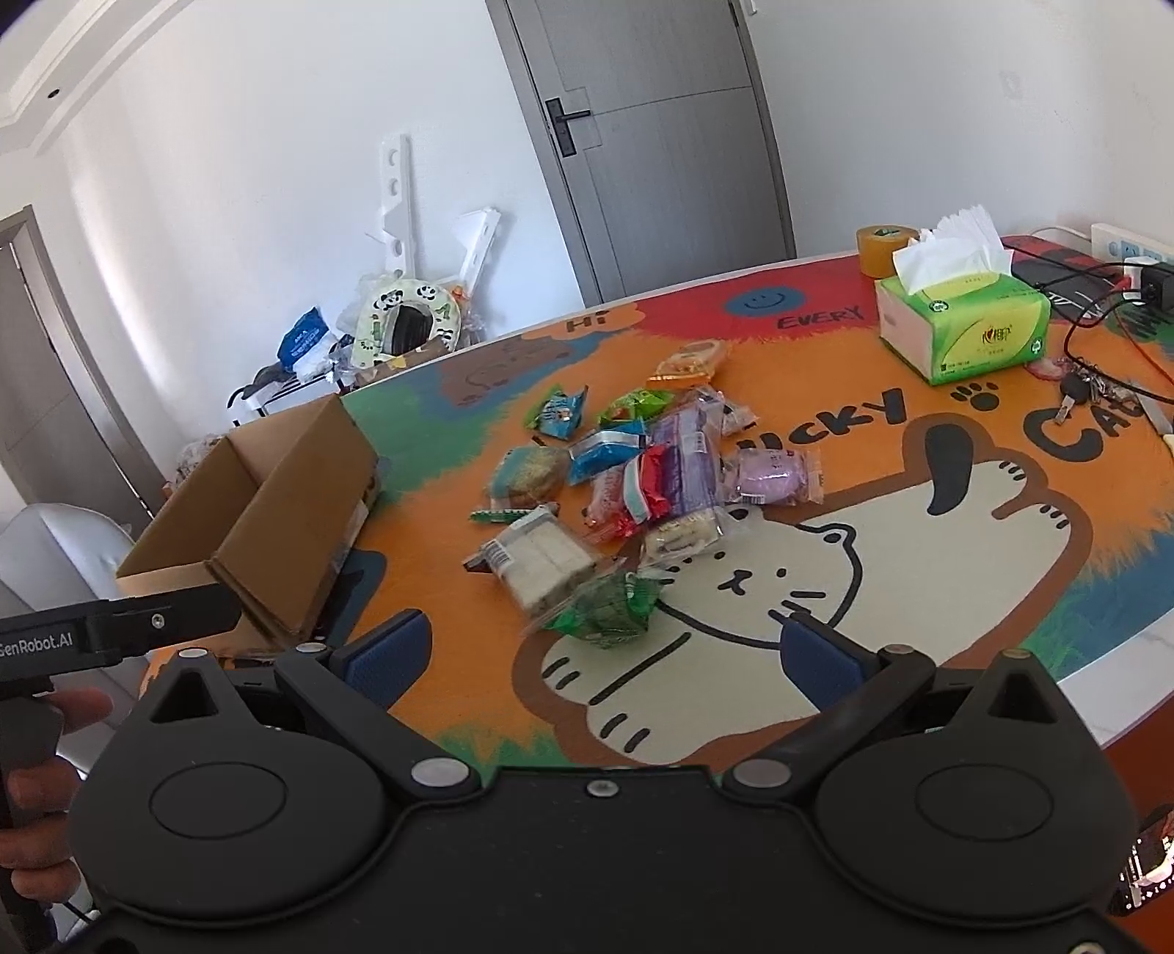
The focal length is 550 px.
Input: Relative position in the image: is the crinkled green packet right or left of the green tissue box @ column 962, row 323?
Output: Left.
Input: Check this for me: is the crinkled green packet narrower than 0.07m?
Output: Yep.
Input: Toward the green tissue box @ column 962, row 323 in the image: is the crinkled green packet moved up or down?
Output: Up.
